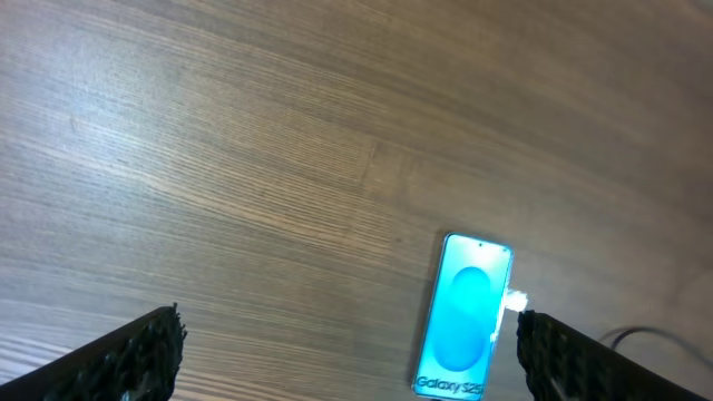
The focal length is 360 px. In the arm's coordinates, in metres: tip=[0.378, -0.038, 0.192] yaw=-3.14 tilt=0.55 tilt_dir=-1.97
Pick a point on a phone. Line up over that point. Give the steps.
Phone: pixel (464, 321)
Spot straight below the gripper: (296, 253)
Offset right in the image ≈ 0.151 m
Offset up in the image ≈ -0.061 m
Image right, in the arm's axes = (cos(yaw), sin(yaw)) = (cos(-3.14), sin(-3.14)) = (-1.000, -0.002)
Image up, in the arm's axes = (-sin(yaw), cos(yaw)) = (0.002, -1.000)
Move = offset right × image right + offset up × image up = 0.151 × (-1.000, -0.002) + (-0.061) × (0.002, -1.000) = (-0.151, 0.061) m
New position = tip + move = (0.378, -0.038) + (-0.151, 0.061) = (0.227, 0.023) m
Distance to move = √((-0.151)² + 0.061²) = 0.163 m
Lined up before moving (within 0.02 m)? 0.163 ≥ 0.02, so no
